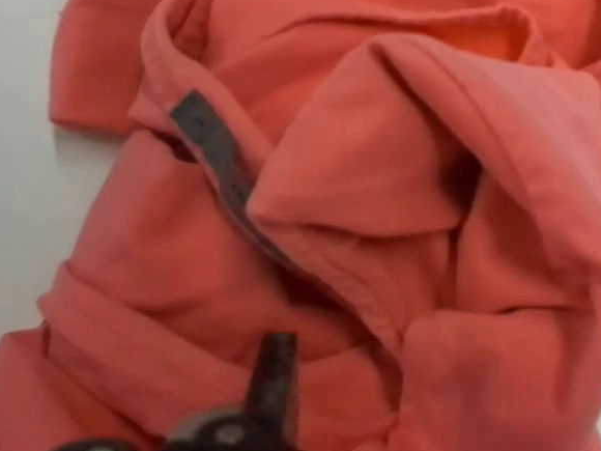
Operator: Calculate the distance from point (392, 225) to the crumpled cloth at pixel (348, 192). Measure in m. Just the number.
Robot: 0.015
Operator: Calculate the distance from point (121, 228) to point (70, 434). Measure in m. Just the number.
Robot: 0.062
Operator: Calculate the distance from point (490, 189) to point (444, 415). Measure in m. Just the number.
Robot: 0.057
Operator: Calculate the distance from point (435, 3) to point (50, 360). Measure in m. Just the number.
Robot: 0.169
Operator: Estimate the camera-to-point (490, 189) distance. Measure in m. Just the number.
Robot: 0.183
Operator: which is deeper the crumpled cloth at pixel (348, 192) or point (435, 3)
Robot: point (435, 3)
